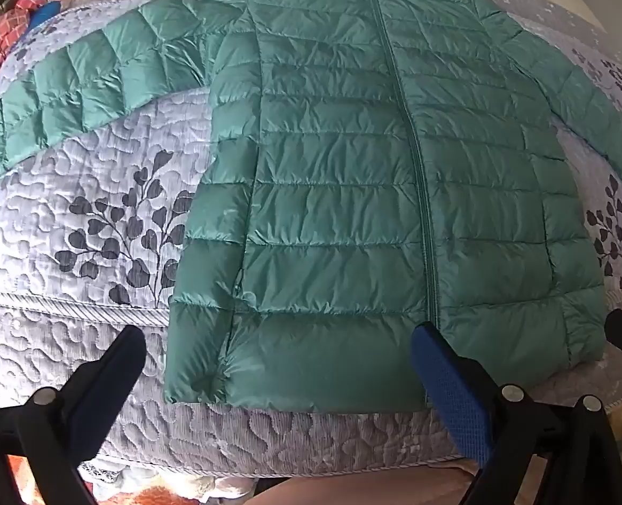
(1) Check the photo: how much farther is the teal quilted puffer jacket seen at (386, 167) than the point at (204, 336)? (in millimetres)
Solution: 48 mm
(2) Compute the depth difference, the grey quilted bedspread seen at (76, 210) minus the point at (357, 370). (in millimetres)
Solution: 45 mm
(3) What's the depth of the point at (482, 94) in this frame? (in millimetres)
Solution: 302 mm
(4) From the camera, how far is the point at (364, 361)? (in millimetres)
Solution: 227 mm
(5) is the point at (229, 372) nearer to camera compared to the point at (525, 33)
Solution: yes
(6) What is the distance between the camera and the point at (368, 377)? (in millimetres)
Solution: 223 mm
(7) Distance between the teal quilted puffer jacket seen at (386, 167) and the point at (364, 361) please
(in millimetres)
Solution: 160 mm
